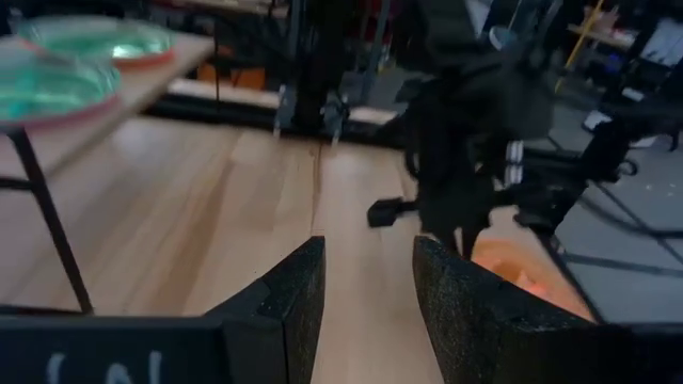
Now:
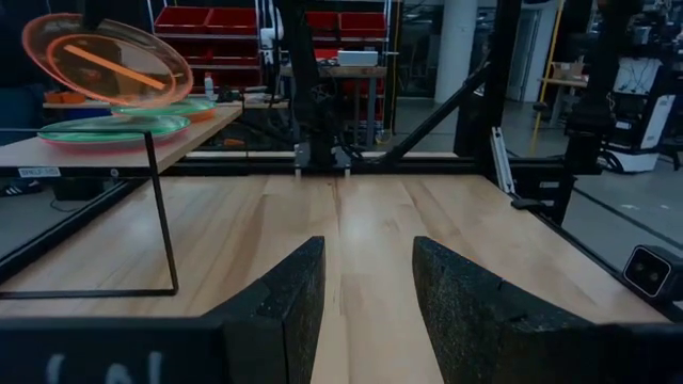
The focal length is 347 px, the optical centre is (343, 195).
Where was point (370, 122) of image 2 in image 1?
[376, 45]
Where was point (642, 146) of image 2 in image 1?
hidden
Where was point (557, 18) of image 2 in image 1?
out of view
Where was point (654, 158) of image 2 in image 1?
[657, 137]
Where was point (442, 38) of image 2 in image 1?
out of view
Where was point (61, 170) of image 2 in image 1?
out of view
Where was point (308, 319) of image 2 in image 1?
on the gripper
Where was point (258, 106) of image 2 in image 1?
[255, 10]
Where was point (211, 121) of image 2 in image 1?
[163, 67]
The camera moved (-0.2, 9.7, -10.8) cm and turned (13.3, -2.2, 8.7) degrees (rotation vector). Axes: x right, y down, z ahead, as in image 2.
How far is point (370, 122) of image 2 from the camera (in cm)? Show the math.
Match in image 1: (376, 45)
Lens distortion: small
Without the rotation = (376, 45) rotated by (-13.3, 2.2, -8.7) degrees = (371, 129)
Shift in y = 129 − 122 = 7 px, too small to triangulate
Depth ≈ 335.3 cm
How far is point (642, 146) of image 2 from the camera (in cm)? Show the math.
Match in image 1: hidden, so can't triangulate
Depth ≈ 357.3 cm
